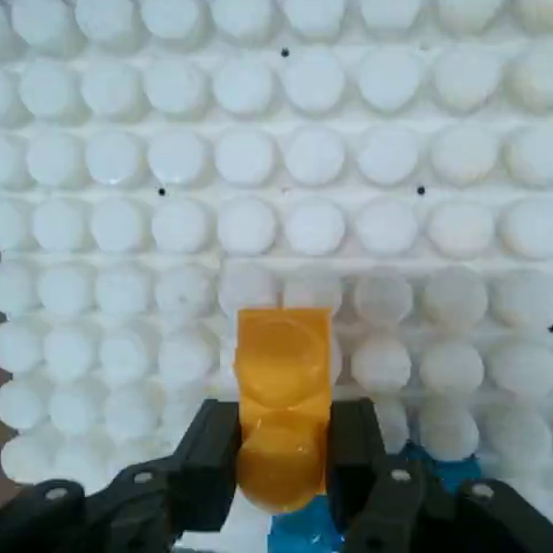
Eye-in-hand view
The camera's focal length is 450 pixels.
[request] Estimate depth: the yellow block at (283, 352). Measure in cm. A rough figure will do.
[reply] around 12 centimetres
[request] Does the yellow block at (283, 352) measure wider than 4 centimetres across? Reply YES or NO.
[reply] NO
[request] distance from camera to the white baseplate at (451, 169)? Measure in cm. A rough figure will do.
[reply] around 19 centimetres
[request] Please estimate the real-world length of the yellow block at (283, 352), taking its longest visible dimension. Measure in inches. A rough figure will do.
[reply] around 2 inches
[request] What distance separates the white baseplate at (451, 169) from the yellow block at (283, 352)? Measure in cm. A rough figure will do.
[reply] around 11 centimetres
